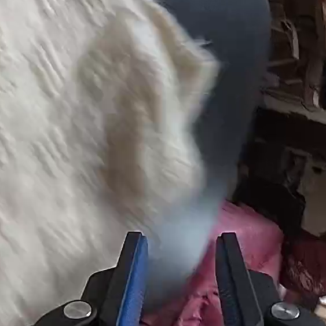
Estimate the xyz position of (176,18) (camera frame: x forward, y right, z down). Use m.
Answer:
(0.326, 0.012, -0.140)

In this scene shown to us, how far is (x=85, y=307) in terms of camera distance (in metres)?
0.08

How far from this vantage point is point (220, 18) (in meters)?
0.41

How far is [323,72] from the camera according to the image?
1.51 meters

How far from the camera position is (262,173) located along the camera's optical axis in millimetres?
2615

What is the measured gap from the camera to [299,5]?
1.08m

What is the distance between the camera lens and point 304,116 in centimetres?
241.1

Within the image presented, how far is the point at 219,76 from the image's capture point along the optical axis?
0.46 m

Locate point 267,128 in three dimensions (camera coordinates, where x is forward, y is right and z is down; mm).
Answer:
(2665, 803, -260)

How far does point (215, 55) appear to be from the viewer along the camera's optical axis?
1.407ft

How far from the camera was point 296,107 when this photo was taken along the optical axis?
2.18 meters

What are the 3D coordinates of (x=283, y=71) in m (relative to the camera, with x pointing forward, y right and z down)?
(1.741, 0.625, -0.474)
